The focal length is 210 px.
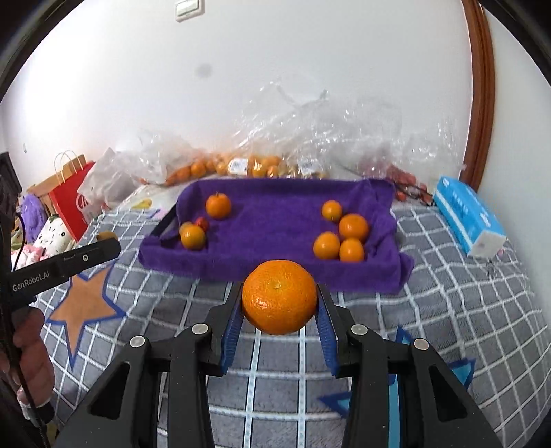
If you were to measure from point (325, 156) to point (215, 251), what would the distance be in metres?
0.278

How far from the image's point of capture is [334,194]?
36.7cm

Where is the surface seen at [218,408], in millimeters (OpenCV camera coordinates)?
(-49, 152, 122)

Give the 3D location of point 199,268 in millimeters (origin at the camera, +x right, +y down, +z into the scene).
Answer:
(-90, 51, 236)

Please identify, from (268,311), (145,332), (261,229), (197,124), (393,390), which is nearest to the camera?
(268,311)

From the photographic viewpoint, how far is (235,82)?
17.64 inches

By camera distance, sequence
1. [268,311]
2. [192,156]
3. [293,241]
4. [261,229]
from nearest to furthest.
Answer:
[268,311], [293,241], [261,229], [192,156]

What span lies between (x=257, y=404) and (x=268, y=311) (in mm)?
111

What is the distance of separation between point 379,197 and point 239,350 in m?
0.336

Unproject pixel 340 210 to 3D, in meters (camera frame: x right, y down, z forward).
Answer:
(0.095, -0.021, 0.304)

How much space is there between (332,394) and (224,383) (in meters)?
0.093

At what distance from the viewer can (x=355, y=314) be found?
194 mm

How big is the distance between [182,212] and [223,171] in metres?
0.205

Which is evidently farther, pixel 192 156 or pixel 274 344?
pixel 192 156

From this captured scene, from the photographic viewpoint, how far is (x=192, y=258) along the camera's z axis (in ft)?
0.764

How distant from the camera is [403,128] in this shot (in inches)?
17.18

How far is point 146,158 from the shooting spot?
0.397 meters

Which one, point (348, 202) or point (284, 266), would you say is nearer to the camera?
point (284, 266)

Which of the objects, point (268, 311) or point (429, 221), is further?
point (429, 221)

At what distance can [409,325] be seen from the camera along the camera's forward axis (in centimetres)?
16.9

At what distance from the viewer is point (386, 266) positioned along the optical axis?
0.656ft

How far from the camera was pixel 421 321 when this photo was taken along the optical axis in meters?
0.168

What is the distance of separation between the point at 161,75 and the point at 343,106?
51.3cm
